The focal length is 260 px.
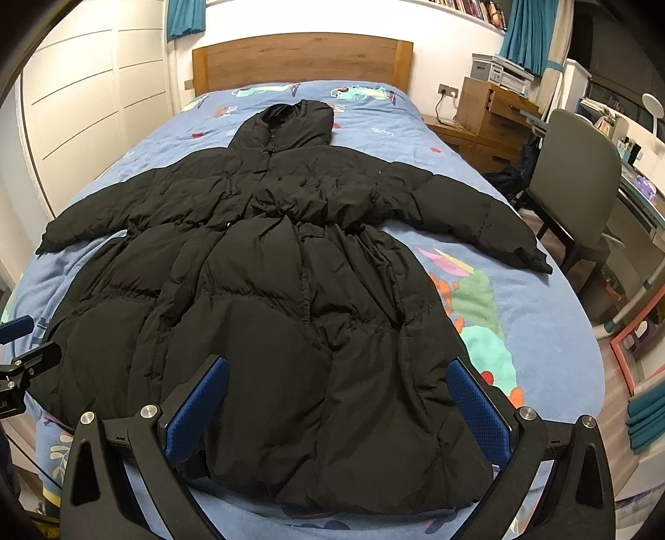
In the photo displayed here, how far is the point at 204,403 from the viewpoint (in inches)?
3.13

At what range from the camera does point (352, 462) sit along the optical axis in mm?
155

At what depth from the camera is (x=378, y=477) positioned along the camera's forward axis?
0.466 feet

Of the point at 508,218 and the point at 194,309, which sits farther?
the point at 508,218

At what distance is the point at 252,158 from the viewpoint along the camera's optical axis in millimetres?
493

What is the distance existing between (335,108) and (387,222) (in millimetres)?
957

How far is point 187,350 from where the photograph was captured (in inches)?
7.15

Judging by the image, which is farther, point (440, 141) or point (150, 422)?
point (440, 141)

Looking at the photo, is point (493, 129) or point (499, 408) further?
point (493, 129)

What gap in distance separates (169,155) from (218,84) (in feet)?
4.118

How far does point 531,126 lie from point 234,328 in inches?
71.90

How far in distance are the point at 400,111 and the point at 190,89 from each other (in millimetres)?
1613

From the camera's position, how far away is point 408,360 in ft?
0.680

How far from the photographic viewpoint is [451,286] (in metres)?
0.331

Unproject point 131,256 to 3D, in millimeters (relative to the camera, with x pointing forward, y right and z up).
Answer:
(248, -263, 33)

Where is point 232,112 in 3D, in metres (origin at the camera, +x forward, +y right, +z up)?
(0.954, -0.508, 0.820)

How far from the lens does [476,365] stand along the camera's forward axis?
10.17 inches
